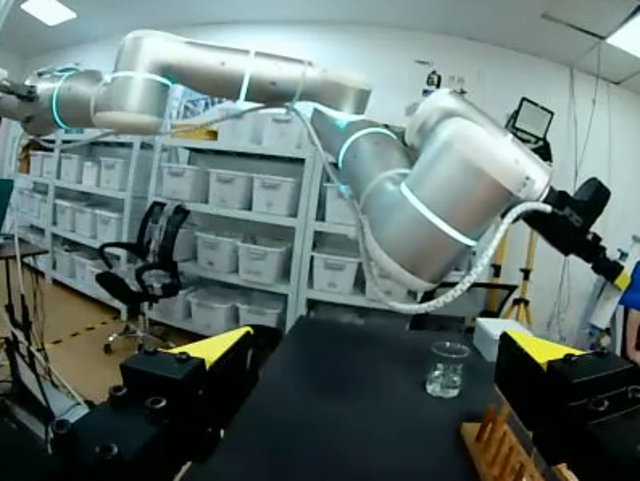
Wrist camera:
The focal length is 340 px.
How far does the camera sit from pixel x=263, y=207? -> About 2127 millimeters
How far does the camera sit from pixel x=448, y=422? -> About 425 millimeters
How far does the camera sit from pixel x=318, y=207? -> About 2160 millimeters
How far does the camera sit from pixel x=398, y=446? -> About 371 millimeters
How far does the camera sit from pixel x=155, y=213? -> About 2107 millimeters
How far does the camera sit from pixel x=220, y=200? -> About 2171 millimeters
